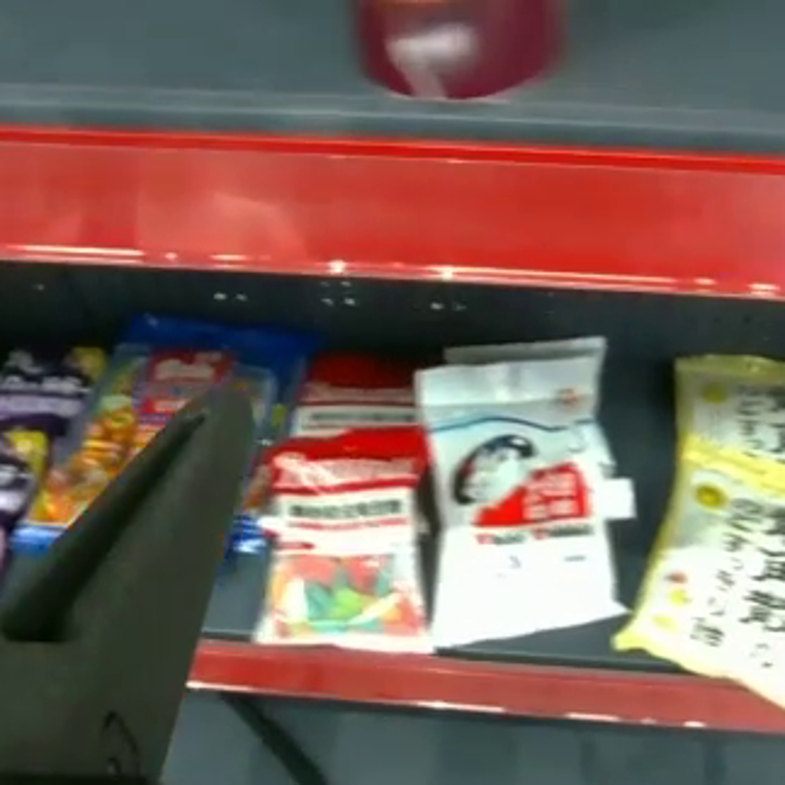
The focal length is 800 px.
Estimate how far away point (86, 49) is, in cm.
26.7
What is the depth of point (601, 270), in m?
0.237
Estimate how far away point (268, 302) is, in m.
0.715
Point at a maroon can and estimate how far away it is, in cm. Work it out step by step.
Position in the image: (450, 49)
Opposite edges: (363, 49), (560, 49)
Apparent size = 560 - 363 = 197 px
Physical size: about 5.9 cm
Distance = focal length * physical size / apparent size = 800 * 5.9 / 197 = 24.0 cm
